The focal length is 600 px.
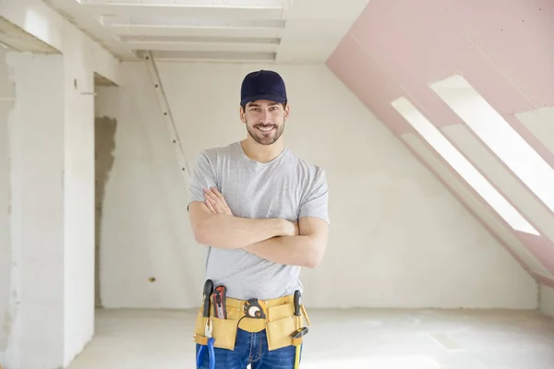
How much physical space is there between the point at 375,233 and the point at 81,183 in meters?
3.01

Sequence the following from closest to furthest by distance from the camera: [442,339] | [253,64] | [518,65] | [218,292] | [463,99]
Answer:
[218,292] < [518,65] < [463,99] < [442,339] < [253,64]

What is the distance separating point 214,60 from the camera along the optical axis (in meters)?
5.82

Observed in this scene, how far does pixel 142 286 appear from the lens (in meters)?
6.06

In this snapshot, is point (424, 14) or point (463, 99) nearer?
point (424, 14)

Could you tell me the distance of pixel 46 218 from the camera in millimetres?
4070

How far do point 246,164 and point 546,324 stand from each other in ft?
14.7

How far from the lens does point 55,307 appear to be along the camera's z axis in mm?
4105

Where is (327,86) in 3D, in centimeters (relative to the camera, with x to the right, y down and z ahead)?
(51, -99, 606)

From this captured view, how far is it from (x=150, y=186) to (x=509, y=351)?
11.8 ft

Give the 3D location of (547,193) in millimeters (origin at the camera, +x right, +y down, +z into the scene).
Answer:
(1777, 58, 3939)

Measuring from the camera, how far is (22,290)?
4.09m

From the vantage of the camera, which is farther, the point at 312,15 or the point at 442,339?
the point at 442,339

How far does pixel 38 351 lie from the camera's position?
4109mm

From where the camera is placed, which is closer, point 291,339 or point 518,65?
point 291,339

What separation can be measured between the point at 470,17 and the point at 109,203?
430cm

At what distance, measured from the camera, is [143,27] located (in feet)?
14.4

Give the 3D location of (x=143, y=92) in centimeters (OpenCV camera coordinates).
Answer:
(-134, -92, 602)

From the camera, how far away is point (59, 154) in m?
4.07

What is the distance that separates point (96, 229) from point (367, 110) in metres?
2.99

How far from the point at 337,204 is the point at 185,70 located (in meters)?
2.04

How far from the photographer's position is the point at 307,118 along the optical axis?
6074 millimetres

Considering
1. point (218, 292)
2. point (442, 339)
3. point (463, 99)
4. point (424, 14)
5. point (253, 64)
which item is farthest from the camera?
point (253, 64)
